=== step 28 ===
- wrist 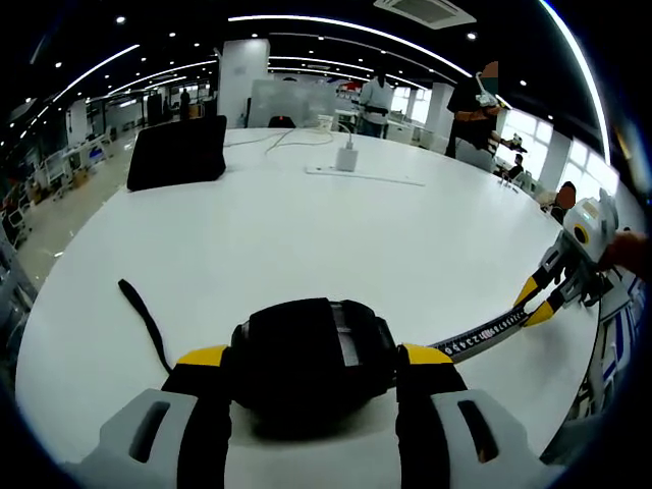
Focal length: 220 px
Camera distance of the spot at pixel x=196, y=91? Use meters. ~3.46 m
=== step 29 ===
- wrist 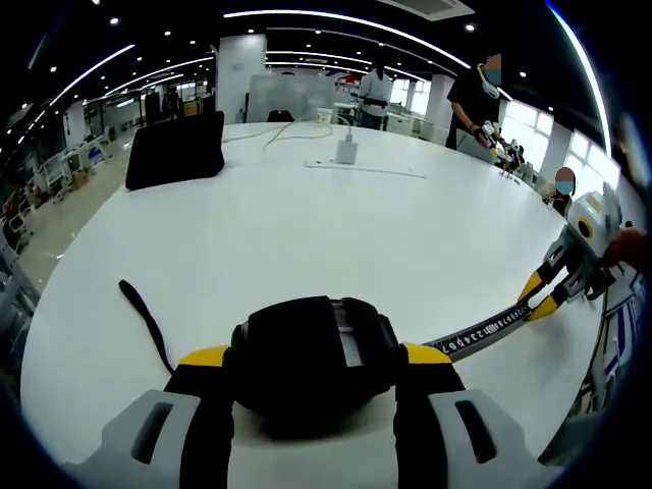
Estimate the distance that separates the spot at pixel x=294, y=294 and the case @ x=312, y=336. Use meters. ~0.12 m
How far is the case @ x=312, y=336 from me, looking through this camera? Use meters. ~0.08 m
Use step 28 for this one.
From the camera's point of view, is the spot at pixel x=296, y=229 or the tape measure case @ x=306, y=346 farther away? the spot at pixel x=296, y=229
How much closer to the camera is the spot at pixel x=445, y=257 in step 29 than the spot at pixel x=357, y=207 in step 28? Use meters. 0.09 m
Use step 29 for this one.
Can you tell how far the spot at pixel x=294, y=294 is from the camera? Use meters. ~0.19 m
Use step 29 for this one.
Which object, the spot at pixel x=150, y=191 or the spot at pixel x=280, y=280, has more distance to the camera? the spot at pixel x=150, y=191
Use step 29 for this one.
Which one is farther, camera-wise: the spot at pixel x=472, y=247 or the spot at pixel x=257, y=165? the spot at pixel x=257, y=165
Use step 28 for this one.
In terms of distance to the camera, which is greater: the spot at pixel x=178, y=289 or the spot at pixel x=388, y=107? the spot at pixel x=388, y=107
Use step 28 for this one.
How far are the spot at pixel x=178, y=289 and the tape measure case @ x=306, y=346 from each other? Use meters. ~0.18 m
